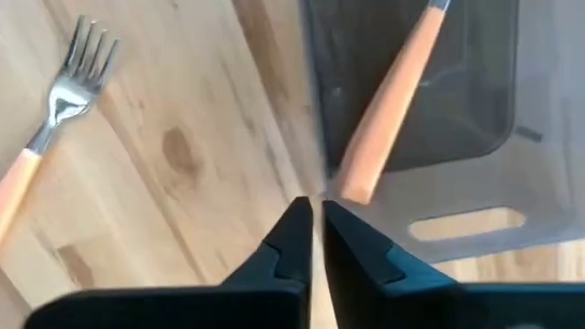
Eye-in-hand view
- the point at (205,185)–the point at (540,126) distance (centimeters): 21.9
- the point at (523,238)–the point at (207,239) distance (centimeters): 22.5
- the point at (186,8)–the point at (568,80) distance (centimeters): 23.3
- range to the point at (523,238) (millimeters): 251
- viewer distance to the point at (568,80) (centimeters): 21.2
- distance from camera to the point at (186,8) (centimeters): 19.0
